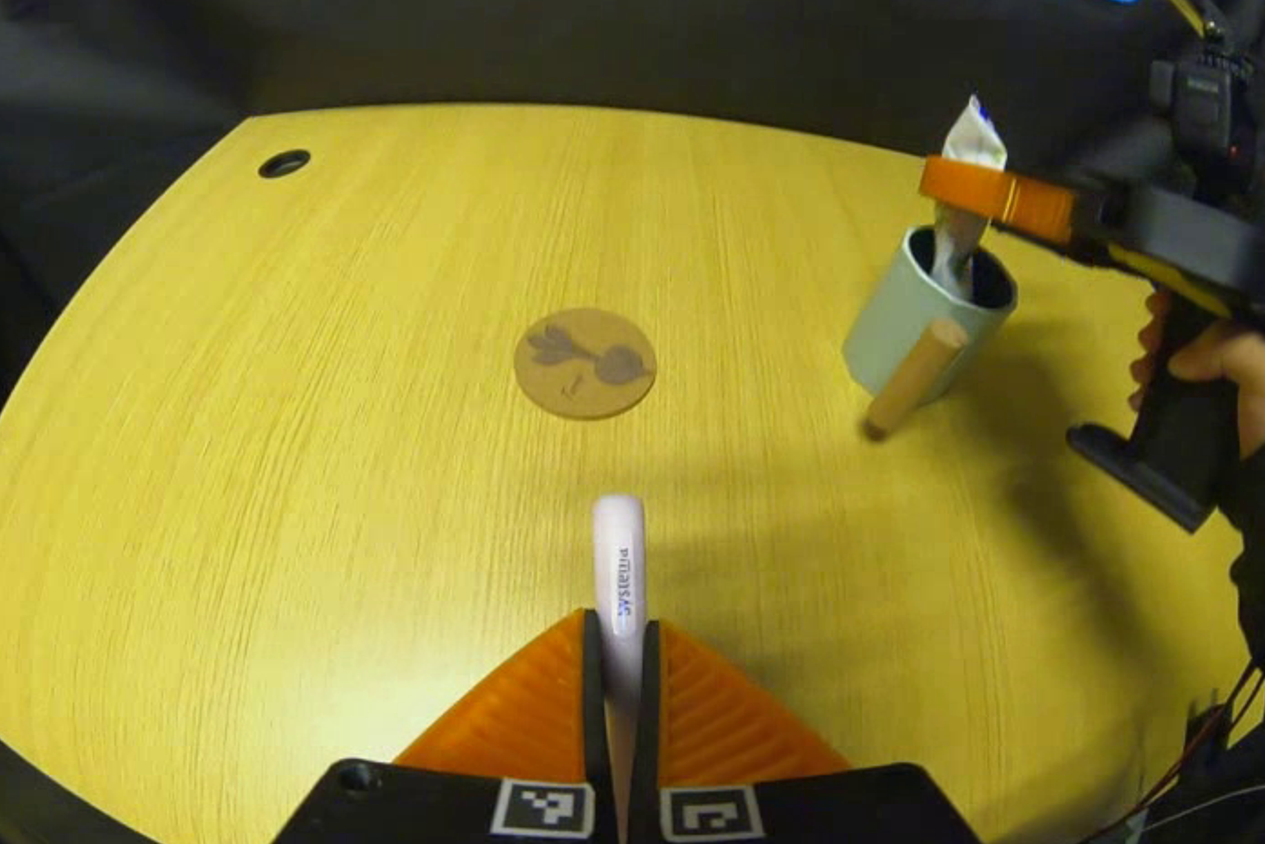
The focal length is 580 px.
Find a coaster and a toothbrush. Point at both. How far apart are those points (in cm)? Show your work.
Coaster: pixel (585, 363), depth: about 32.3 cm
Toothbrush: pixel (617, 576), depth: about 14.2 cm
Gap in the image plane: about 7.5 cm
Depth gap = 32.3 - 14.2 = 18.1 cm
Distance = sqrt(gap in the image plane^2 + depth gap^2) = sqrt(7.5^2 + 18.1^2) = 19.6 cm
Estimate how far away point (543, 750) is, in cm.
8.4
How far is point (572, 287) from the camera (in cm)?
36.3
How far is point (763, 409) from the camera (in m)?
0.32
